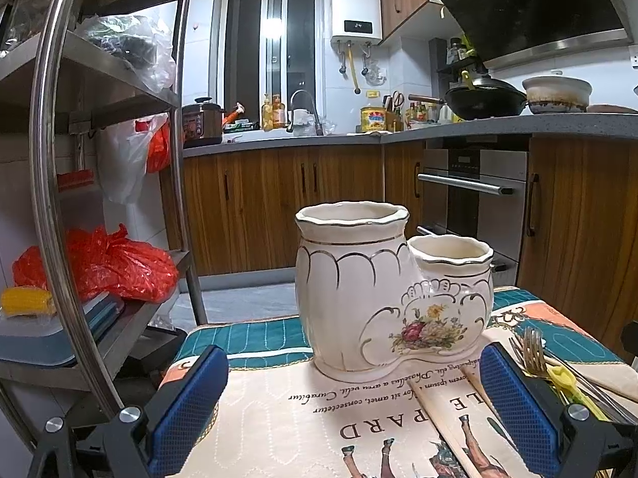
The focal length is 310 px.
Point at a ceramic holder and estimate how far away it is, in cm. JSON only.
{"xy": [391, 290], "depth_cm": 21.2}
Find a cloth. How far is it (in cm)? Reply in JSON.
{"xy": [274, 463], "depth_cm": 16.2}
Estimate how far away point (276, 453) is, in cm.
16.9
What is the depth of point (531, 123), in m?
0.566
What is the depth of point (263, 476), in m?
0.150
